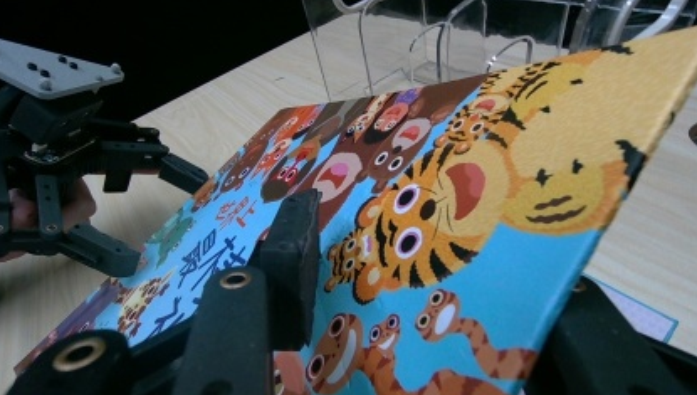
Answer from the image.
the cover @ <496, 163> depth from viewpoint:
3.2 inches.
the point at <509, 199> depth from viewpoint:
2.8 inches.
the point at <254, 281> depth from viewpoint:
2.7 inches.
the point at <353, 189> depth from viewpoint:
5.1 inches.
